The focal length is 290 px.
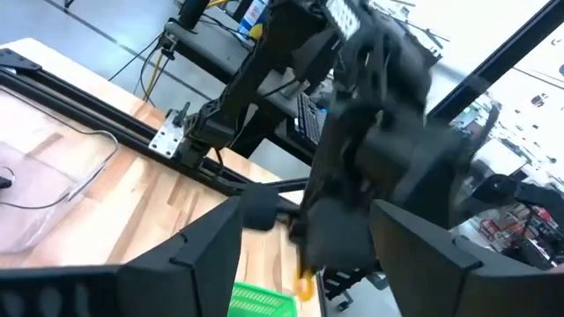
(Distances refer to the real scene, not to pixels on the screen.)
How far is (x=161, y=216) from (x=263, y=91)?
513 mm

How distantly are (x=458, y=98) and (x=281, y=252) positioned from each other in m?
0.472

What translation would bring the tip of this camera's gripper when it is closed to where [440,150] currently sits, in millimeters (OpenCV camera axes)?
(98, -27, 87)

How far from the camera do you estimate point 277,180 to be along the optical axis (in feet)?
2.707

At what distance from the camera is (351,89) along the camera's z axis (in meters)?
0.247

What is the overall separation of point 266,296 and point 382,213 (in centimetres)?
43.0

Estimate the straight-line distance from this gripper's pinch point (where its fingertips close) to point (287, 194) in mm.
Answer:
687

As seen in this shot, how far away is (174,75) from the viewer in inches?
104.04

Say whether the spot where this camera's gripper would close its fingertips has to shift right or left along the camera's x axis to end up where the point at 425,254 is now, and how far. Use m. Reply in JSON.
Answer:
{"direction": "right", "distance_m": 0.026}

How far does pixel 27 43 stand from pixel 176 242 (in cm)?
77.4

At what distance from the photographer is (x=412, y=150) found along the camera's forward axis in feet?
0.663

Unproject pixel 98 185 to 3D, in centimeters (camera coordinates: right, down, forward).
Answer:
(-31.0, 4.0, 47.1)

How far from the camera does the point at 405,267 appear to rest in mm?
81

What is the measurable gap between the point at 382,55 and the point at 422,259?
200mm

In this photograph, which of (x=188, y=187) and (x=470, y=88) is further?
(x=188, y=187)

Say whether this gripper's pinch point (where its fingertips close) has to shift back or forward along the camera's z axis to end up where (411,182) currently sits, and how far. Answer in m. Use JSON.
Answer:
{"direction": "forward", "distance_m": 0.085}

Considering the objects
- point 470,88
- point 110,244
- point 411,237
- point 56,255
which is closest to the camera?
point 411,237

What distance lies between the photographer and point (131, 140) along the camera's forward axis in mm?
570

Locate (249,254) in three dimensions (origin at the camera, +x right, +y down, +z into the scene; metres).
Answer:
(-0.069, 0.188, 0.571)

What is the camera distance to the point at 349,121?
244 mm

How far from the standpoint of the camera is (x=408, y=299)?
0.264 ft

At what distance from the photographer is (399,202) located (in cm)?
20.1

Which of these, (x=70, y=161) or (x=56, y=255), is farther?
(x=70, y=161)

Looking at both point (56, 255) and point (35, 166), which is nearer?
point (56, 255)

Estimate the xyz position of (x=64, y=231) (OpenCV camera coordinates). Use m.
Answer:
(-0.304, 0.097, 0.391)

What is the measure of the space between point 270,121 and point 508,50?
0.630 metres

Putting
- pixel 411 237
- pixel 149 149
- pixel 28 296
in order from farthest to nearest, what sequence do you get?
1. pixel 149 149
2. pixel 411 237
3. pixel 28 296
